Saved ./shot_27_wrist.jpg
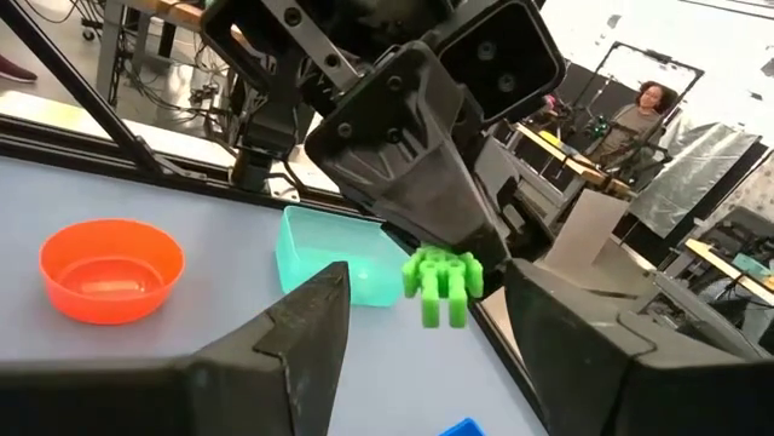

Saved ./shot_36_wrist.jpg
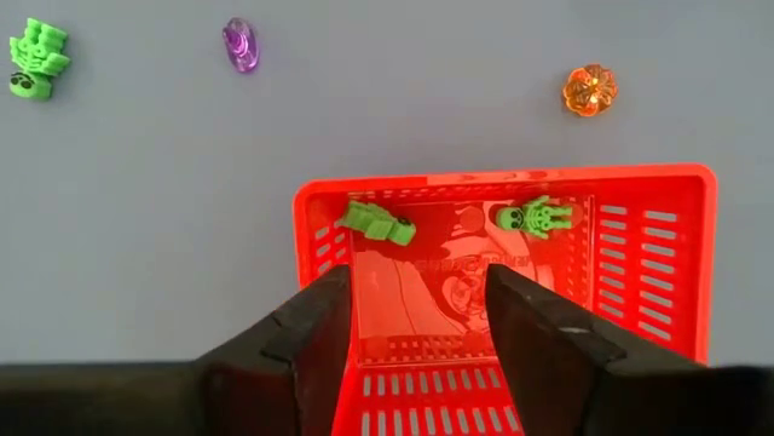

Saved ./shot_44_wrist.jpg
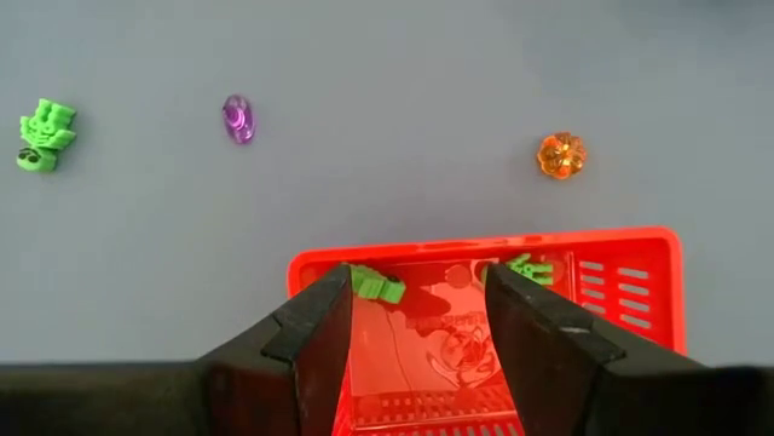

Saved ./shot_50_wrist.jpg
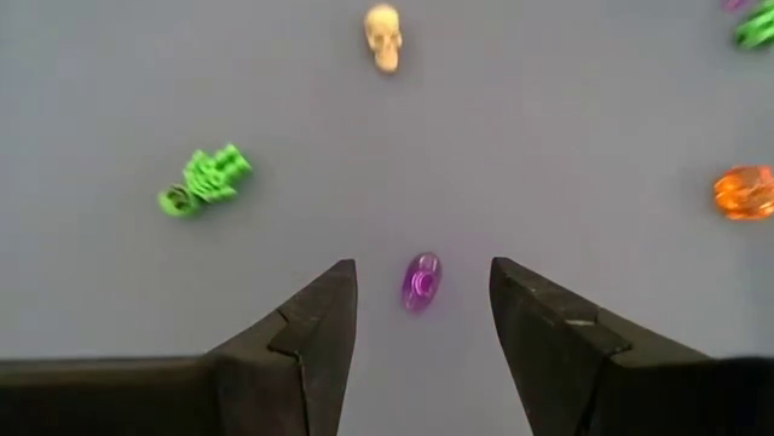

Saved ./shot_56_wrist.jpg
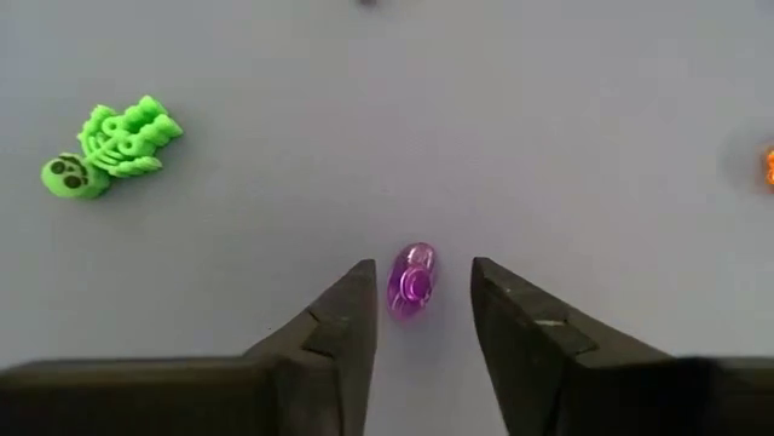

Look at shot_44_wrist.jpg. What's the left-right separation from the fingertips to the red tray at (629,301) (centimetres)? Right: 9.8 cm.
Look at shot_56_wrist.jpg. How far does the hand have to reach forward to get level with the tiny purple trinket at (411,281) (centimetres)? About 1.0 cm.
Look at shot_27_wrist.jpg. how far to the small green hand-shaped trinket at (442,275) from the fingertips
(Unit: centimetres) About 0.6 cm.
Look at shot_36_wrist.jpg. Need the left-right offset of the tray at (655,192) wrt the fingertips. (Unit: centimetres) Right: 10.0 cm.
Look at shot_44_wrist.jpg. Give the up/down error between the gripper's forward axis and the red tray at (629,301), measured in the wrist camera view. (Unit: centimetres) Down: 4.0 cm.
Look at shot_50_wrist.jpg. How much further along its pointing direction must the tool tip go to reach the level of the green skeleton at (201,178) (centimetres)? About 4.8 cm.
